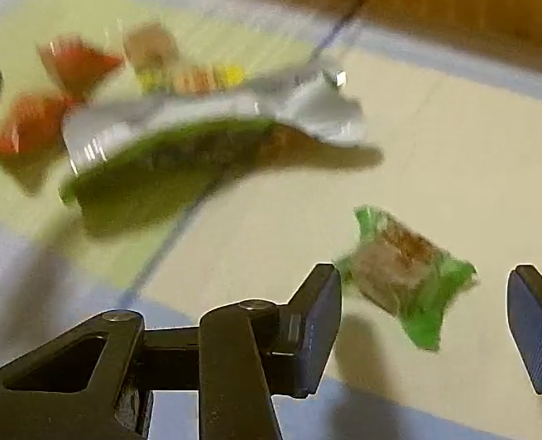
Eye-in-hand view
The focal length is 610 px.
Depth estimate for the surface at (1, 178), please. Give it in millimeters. I'd estimate 234 millimeters.
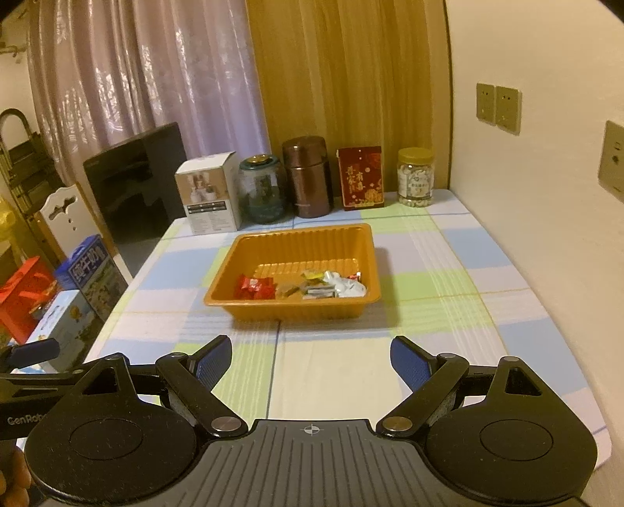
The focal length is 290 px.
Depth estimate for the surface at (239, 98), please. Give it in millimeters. I'd estimate 1341 millimeters.
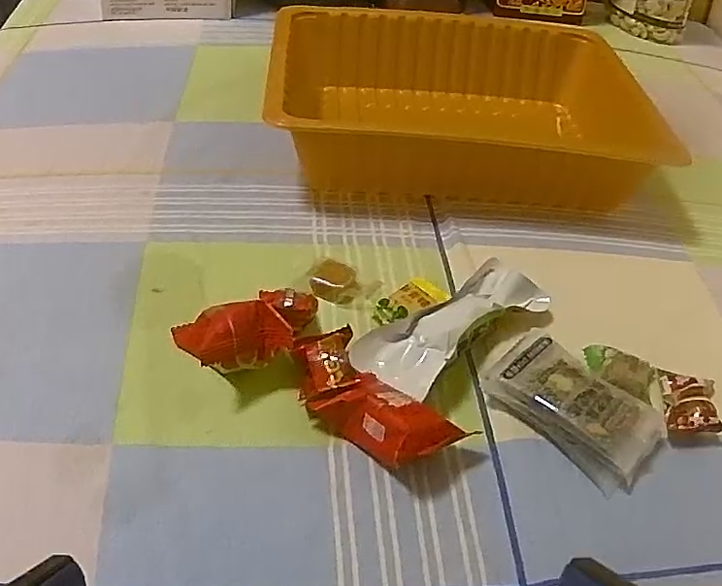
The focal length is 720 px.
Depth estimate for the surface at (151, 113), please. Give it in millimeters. I'd estimate 533 millimeters.
